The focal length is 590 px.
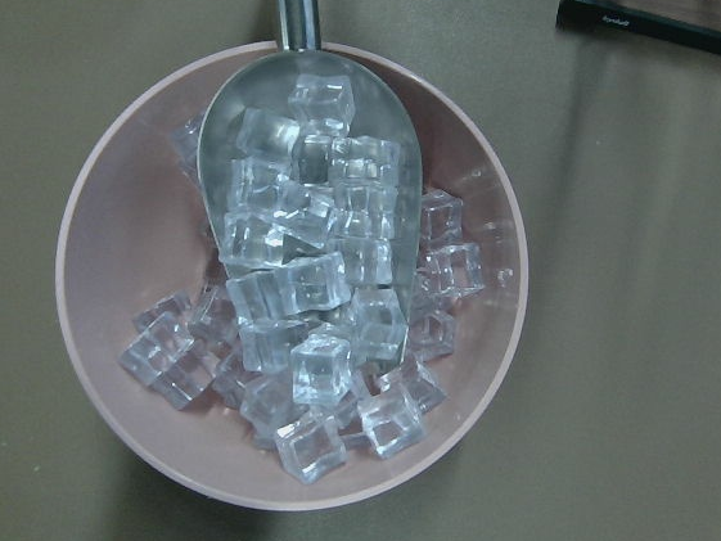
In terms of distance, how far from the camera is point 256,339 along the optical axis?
0.262 m

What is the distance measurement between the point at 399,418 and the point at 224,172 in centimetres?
13.5

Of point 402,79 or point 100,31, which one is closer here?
point 402,79

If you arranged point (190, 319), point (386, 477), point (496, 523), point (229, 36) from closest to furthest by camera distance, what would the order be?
point (386, 477)
point (190, 319)
point (496, 523)
point (229, 36)

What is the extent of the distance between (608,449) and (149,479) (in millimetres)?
261

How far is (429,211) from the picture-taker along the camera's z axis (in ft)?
0.965

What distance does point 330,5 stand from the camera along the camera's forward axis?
35.9 centimetres

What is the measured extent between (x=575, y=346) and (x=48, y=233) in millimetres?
314

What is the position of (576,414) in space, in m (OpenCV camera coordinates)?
(0.124, 0.083, 0.341)

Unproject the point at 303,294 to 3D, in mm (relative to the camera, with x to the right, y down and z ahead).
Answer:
(-24, 10, 256)

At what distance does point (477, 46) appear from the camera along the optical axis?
0.357 meters

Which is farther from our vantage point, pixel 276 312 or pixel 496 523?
pixel 496 523

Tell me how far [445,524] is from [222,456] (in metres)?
0.140

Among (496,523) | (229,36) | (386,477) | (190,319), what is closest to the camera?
(386,477)

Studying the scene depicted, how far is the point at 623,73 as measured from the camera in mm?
355

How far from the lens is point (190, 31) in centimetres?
35.9

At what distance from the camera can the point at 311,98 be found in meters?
0.257

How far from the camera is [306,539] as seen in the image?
13.27 inches

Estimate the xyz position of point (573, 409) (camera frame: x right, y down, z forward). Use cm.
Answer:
(12.3, 8.0, 34.1)

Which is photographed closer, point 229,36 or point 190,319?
point 190,319

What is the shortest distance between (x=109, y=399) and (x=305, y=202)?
0.117 meters

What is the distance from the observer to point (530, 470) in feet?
1.112

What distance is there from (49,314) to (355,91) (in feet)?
0.740
